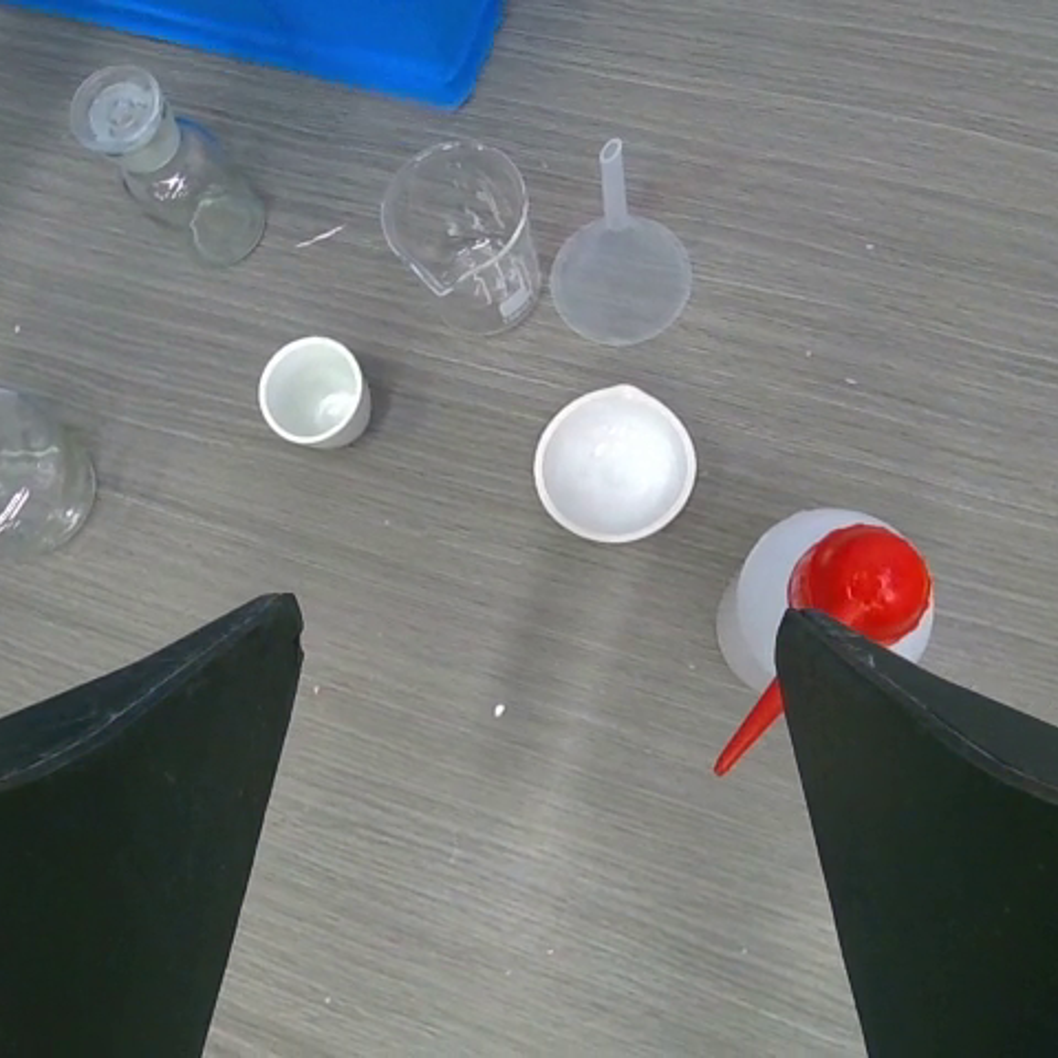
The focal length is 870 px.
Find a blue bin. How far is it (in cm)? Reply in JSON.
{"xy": [417, 49], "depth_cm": 42.6}
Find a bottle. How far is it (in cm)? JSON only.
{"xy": [177, 170], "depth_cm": 35.8}
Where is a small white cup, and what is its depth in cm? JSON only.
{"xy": [314, 395], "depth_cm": 37.7}
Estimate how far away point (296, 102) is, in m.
0.432
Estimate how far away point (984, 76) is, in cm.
39.3
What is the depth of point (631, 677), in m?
0.359
